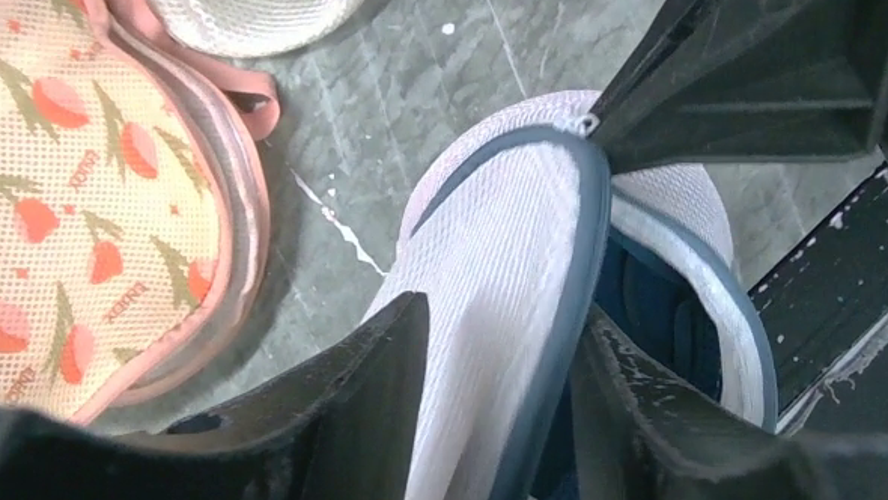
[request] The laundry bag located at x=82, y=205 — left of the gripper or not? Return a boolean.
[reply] true
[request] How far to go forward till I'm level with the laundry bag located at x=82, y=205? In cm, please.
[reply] 12.9cm
